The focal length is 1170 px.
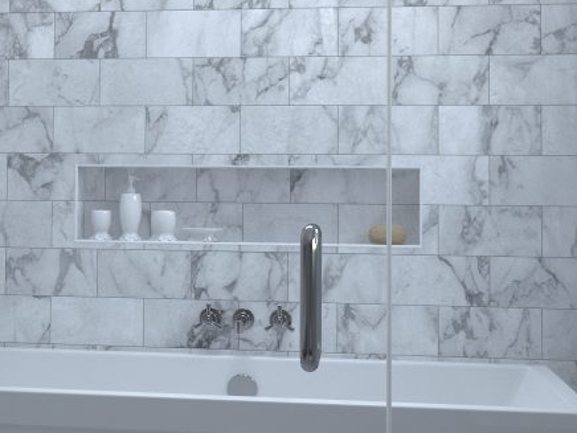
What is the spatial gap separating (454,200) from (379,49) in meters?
0.87

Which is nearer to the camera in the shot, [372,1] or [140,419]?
[140,419]

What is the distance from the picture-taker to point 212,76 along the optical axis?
5918 millimetres

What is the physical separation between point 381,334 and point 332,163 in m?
0.87

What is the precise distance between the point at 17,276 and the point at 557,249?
2573 mm

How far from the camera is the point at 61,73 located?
5905mm

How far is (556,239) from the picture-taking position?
578cm

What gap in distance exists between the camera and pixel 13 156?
5.75 meters

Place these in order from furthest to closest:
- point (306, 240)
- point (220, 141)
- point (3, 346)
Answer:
1. point (220, 141)
2. point (3, 346)
3. point (306, 240)

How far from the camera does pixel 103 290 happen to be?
18.1 feet

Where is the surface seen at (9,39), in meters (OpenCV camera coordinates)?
(-1.45, -0.92, 5.97)

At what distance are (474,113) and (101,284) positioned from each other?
2031 millimetres

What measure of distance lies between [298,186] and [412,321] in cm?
86

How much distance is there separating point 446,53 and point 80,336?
2326 millimetres

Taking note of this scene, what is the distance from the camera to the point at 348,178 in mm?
5877

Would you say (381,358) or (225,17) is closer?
(381,358)

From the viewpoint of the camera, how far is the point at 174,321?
5.48 meters

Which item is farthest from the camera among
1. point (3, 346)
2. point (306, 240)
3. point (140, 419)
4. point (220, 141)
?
point (220, 141)

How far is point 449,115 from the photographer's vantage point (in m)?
5.93

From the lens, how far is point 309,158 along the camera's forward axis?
228 inches

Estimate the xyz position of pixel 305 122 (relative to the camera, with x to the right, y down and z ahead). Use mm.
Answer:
(80, -468, 5860)

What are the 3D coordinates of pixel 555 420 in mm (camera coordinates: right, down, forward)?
(1028, 788, 4781)

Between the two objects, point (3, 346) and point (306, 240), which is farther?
point (3, 346)
